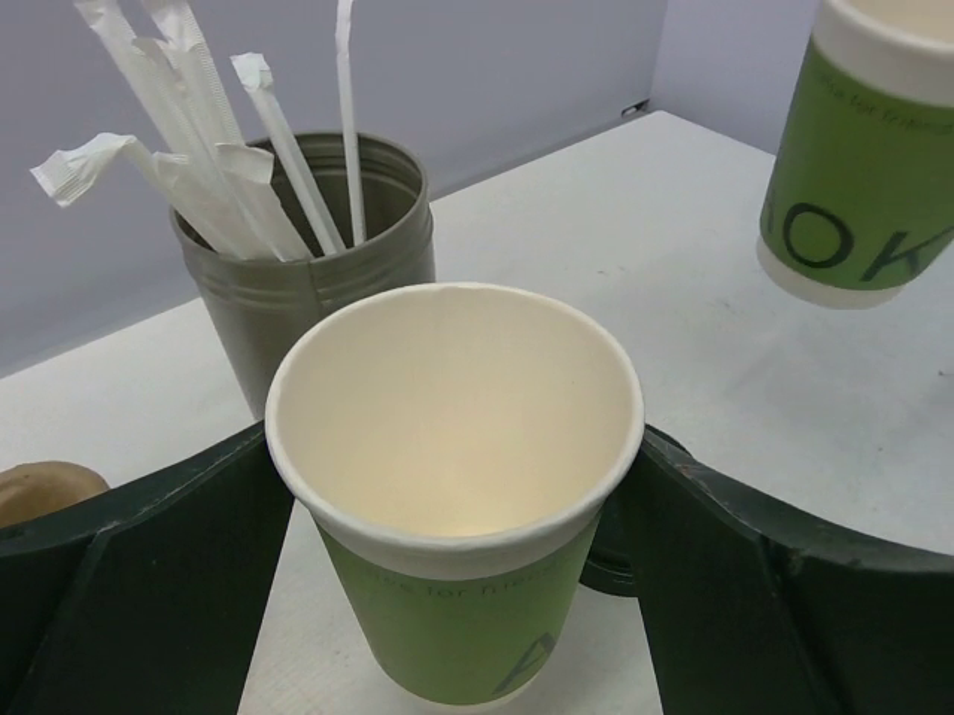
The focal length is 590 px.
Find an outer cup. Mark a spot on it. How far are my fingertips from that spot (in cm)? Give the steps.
Where the fingertips would meet: pixel (454, 431), depth ≈ 14.9 cm
Outer cup: pixel (455, 423), depth ≈ 17.8 cm
Forward = object depth - fingertip depth = 17.8 - 14.9 = 2.9 cm
Right of the fingertips ≈ -0.1 cm
Down from the fingertips ≈ 0.1 cm
Total distance = √(forward² + right² + down²) = √(2.9² + (-0.1)² + 0.1²) = 2.9 cm
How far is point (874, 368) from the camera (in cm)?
37.3
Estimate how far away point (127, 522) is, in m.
0.08
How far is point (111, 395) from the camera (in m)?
0.37
